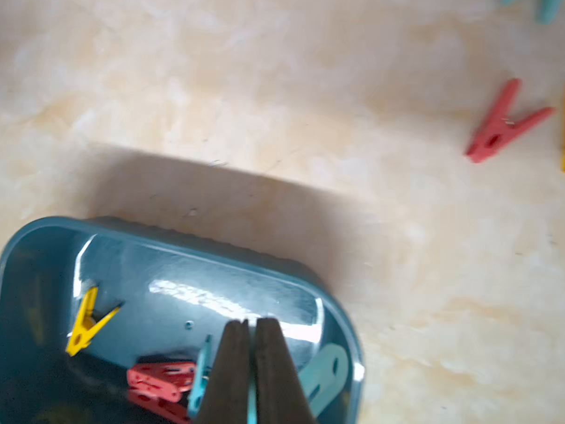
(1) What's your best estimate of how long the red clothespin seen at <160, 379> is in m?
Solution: 0.054m
